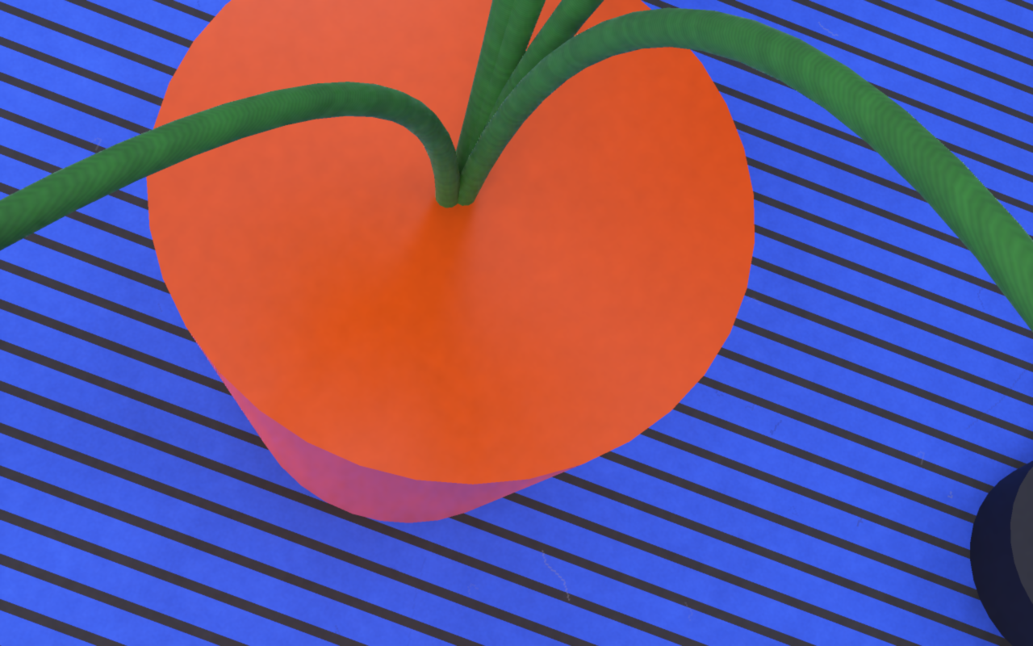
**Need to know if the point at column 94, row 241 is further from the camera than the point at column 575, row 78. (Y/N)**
Y.

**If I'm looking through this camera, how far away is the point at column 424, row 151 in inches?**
Maybe 9.7 inches.

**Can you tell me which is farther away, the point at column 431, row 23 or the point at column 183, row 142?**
I think the point at column 431, row 23.

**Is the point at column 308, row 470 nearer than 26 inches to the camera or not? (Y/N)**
Y.

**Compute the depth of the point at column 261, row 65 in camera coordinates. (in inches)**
Somewhere near 9.7 inches.

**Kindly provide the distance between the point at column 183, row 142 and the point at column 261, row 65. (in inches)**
approx 4.0 inches

